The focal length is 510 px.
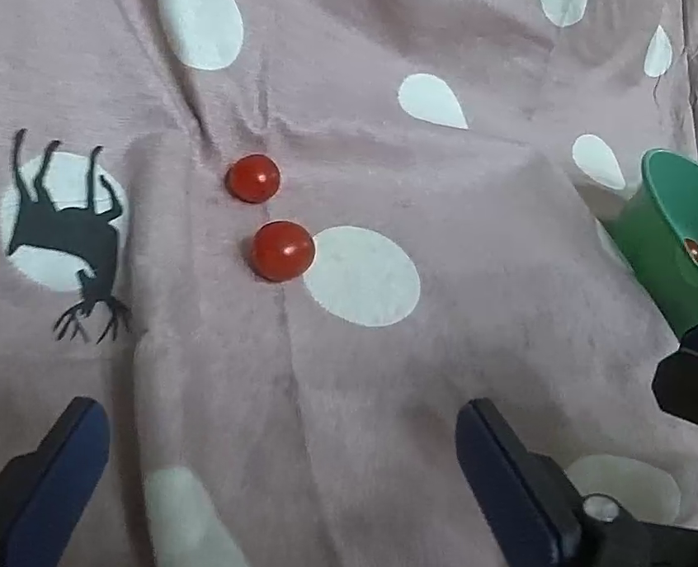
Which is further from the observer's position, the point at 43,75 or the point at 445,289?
the point at 445,289

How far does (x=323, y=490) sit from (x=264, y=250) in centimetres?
11.8

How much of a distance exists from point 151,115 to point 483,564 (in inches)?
10.40

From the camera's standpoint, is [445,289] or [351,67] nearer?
[445,289]

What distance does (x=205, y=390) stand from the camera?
0.205 meters

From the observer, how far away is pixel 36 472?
75 mm

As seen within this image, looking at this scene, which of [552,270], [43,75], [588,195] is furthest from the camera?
[588,195]

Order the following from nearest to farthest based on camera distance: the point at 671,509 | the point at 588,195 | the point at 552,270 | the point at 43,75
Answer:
the point at 671,509 < the point at 43,75 < the point at 552,270 < the point at 588,195

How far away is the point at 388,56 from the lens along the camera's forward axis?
1.198ft

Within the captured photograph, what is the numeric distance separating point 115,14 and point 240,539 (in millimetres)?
272

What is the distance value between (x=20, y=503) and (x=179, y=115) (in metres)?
0.230

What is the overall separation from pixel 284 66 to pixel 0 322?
9.04 inches

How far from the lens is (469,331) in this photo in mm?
272

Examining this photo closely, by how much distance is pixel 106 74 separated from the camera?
23.2cm

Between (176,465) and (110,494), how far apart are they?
36mm

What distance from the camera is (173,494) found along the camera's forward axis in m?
0.146

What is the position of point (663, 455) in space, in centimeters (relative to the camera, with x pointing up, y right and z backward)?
(-9.2, 17.1, -22.2)

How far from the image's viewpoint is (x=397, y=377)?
0.240 meters

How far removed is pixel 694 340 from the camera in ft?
0.520

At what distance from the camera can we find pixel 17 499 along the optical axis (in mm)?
67

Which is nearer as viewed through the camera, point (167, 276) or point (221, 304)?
point (167, 276)

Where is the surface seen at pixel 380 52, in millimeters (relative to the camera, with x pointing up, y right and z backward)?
(177, 28, -361)

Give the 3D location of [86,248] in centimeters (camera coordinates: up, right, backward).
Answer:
(1.6, -12.6, -22.1)
